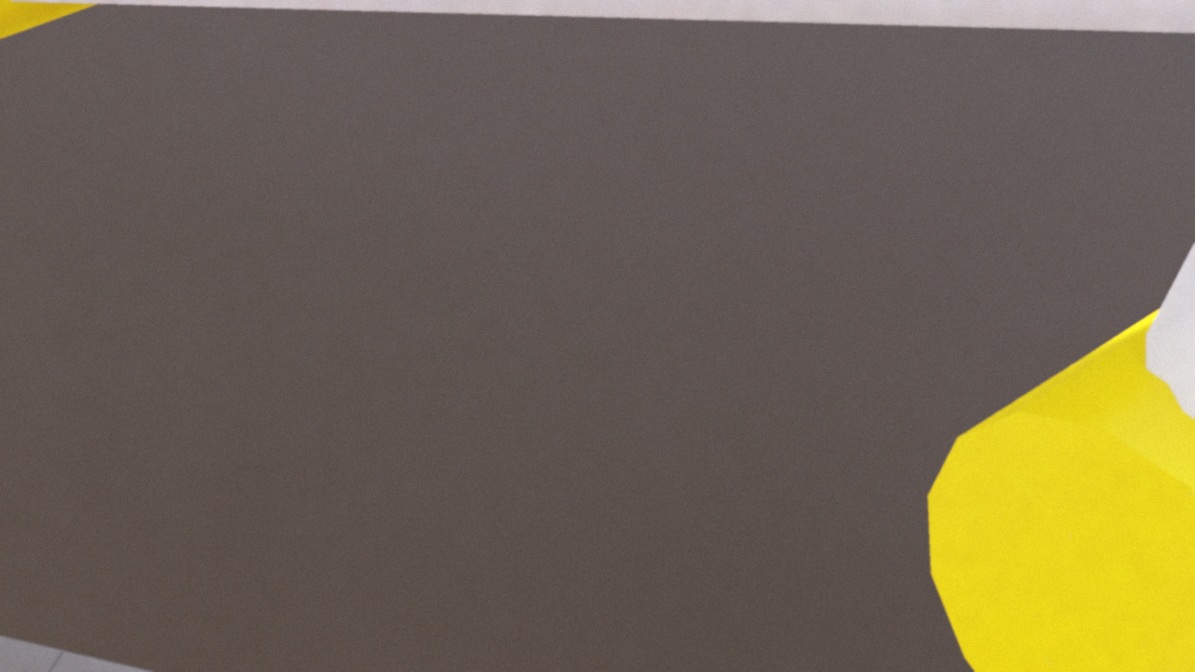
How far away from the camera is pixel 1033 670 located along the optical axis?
303mm

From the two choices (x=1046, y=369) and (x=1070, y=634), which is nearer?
(x=1070, y=634)

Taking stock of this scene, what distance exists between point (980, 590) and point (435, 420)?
483 millimetres

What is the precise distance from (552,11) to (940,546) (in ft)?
0.320

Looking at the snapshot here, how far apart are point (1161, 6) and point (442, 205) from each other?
1.603ft

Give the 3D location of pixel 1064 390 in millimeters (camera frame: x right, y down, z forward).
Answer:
(64, 7, 285)

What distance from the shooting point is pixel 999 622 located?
304 millimetres

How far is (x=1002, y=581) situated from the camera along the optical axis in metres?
0.300

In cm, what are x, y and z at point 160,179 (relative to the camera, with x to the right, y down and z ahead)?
(-15.5, -5.5, 73.7)

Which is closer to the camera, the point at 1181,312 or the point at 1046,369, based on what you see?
the point at 1181,312

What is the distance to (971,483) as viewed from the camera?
0.296 meters

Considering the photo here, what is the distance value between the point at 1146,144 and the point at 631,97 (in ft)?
0.524

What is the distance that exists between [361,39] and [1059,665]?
42.9 centimetres

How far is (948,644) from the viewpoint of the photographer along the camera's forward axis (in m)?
0.774

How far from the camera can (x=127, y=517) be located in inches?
33.70

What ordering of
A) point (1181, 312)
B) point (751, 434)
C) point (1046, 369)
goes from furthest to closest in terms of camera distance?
point (751, 434) > point (1046, 369) > point (1181, 312)

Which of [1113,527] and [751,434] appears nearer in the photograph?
[1113,527]

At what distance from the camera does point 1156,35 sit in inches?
23.63

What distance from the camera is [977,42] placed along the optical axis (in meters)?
0.617

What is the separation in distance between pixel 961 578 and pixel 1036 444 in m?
0.033

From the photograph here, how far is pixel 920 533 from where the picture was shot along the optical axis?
744 millimetres

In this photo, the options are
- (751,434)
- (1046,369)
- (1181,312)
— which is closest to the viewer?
(1181,312)

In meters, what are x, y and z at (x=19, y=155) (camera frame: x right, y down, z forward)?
(-0.208, -0.065, 0.748)
